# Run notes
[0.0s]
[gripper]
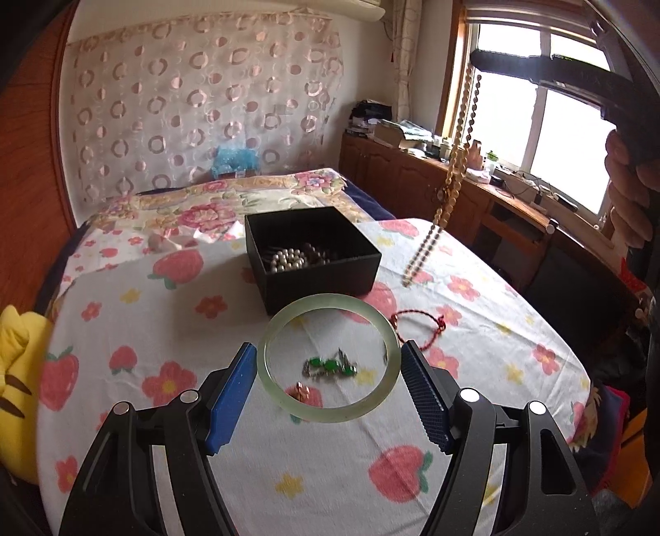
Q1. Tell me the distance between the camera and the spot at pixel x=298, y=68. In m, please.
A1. Around 1.486 m.

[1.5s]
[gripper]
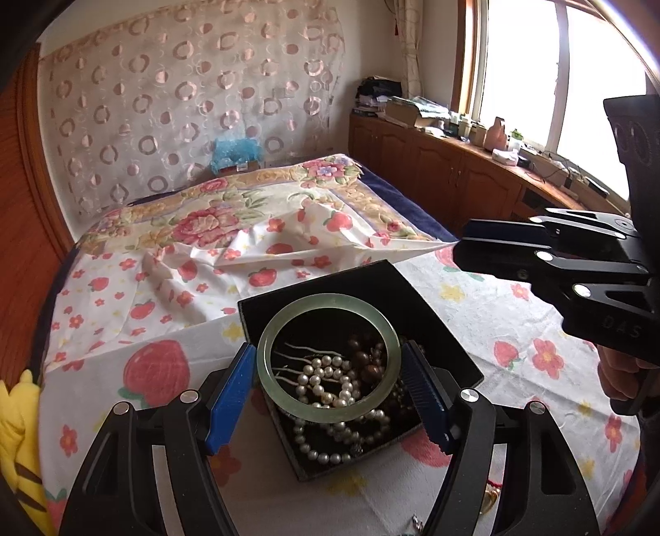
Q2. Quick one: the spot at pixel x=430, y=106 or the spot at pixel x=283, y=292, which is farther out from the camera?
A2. The spot at pixel x=430, y=106.

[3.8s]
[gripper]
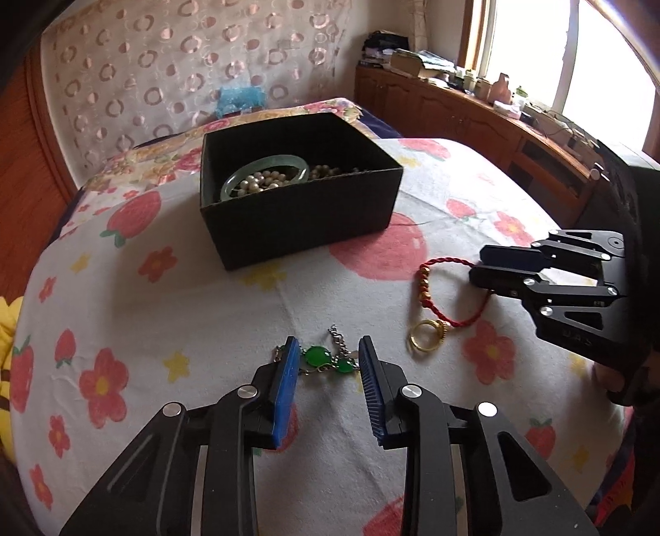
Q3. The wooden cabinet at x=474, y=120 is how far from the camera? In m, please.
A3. Around 0.976 m.

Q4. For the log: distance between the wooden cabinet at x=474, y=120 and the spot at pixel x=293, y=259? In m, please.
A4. Around 1.402 m.

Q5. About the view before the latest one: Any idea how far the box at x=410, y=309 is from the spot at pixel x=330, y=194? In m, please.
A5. Around 0.946 m.

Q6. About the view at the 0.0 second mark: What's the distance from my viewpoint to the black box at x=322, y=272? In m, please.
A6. Around 0.247 m.

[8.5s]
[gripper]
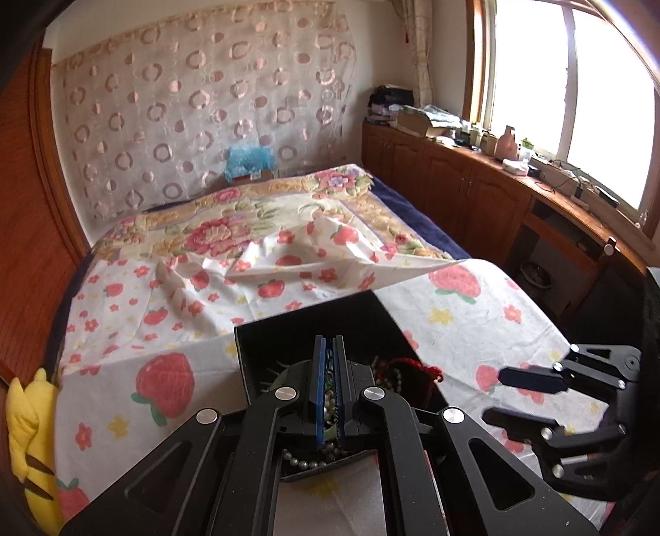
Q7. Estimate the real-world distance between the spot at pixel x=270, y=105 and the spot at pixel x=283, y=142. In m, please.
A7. Around 0.321 m.

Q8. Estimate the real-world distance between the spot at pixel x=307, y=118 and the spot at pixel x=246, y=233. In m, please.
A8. Around 1.305 m.

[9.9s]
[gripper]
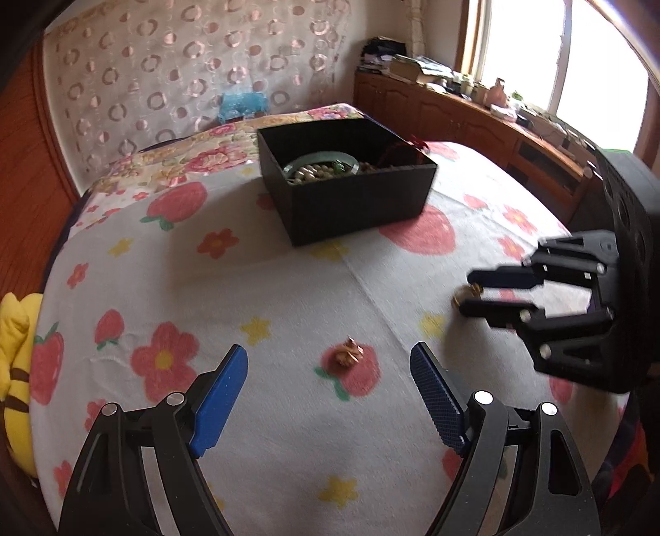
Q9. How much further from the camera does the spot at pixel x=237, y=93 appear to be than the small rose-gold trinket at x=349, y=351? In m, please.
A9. Around 1.304 m.

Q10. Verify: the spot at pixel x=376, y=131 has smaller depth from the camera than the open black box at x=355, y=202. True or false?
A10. False.

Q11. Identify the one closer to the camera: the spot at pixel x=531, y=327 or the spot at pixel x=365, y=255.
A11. The spot at pixel x=531, y=327.

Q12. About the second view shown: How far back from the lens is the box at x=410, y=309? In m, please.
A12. Around 0.192 m.

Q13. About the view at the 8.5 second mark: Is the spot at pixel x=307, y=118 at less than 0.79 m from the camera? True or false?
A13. False.

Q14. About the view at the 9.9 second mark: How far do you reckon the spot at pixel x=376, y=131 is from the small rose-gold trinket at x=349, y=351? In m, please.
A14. Around 0.227 m.

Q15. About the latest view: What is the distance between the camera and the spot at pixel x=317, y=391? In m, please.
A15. Around 0.130 m.

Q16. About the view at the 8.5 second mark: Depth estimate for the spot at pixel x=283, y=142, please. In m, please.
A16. Around 1.726 m.

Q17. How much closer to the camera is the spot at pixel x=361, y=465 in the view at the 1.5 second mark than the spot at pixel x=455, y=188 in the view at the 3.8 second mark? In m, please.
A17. 0.103 m.

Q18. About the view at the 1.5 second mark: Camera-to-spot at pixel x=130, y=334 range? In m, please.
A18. Around 0.436 m.

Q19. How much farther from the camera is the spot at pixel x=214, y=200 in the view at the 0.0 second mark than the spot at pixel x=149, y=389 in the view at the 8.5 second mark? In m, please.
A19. 0.918 m.

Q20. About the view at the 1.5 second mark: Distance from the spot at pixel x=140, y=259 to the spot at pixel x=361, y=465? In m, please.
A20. Around 0.896 m.

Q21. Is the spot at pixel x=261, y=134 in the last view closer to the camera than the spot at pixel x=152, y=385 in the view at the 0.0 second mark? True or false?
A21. False.

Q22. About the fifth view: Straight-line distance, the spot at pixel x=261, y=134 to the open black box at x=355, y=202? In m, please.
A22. Around 0.128 m.

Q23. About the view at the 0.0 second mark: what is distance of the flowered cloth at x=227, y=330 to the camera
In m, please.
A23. Around 0.235 m.

